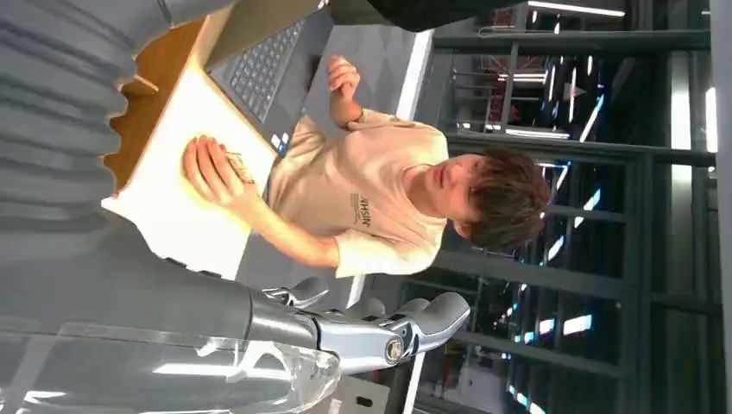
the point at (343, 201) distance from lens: 93cm
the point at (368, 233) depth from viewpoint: 92cm
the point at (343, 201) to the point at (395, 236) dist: 16cm
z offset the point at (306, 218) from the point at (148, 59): 62cm
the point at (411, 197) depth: 87cm
